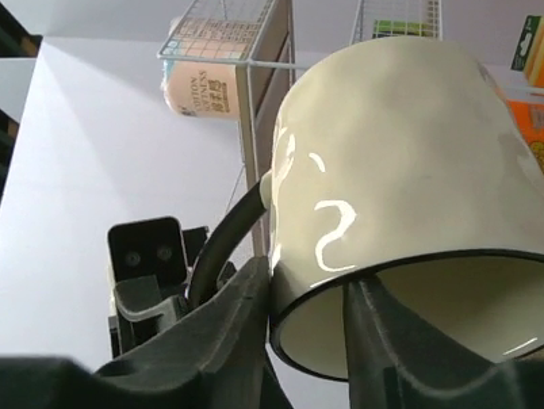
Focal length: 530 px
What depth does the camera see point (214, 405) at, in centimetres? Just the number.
6.2

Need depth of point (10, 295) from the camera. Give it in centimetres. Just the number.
93.2

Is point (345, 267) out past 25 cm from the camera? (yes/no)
no

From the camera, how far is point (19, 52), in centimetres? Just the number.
311.4

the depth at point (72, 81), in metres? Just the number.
1.026

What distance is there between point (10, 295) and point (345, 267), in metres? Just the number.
0.942

